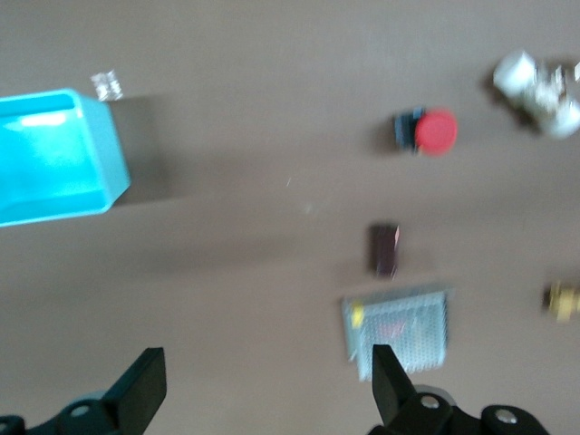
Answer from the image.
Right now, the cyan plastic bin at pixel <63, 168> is 13.6 inches from the gripper tips.
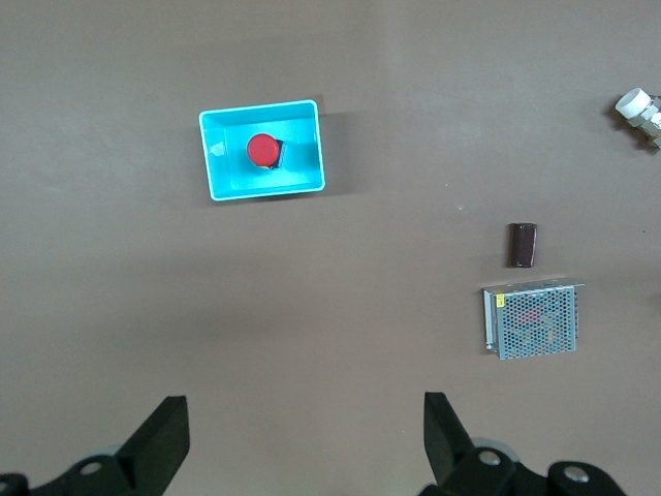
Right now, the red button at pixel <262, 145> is 14.9 inches from the gripper tips.
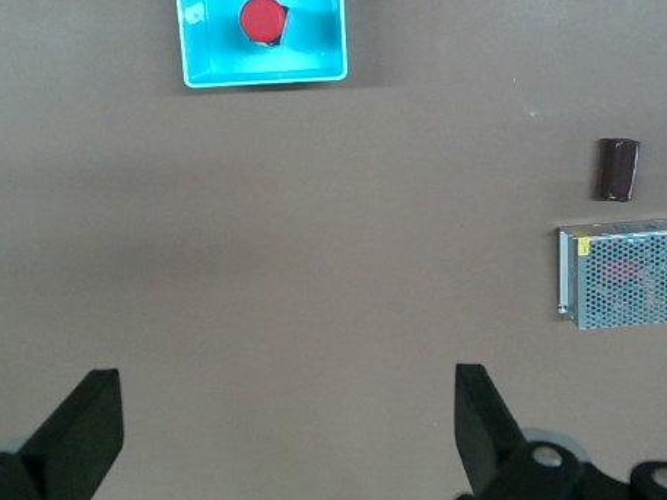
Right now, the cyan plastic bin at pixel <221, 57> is 17.4 inches from the gripper tips.
